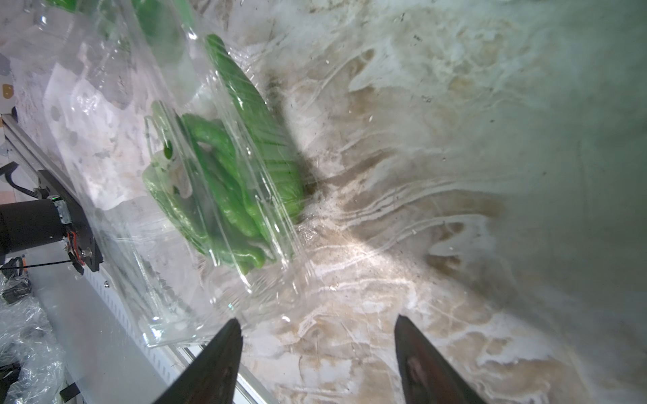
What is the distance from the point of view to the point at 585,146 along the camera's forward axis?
0.087 meters

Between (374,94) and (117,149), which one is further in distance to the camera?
(117,149)

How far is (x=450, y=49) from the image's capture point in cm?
10.2

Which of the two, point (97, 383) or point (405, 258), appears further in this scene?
point (97, 383)

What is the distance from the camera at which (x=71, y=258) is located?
362 millimetres

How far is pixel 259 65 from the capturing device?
0.493ft

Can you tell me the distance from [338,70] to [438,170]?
0.074 metres

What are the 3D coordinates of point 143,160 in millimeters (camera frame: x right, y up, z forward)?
(-182, 39, 234)

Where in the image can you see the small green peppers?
[223, 196]

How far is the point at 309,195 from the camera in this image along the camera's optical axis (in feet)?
0.487

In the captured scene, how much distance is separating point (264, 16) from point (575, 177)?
0.583 ft

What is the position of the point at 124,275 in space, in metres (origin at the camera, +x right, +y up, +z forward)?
(-0.261, -0.094, 0.303)

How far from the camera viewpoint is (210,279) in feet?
0.700

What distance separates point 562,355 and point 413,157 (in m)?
0.105

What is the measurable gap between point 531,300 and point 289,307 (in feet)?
0.465

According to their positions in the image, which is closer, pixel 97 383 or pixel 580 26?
pixel 580 26

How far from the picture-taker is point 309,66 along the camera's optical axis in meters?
0.134

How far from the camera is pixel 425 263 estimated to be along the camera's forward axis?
4.78 inches
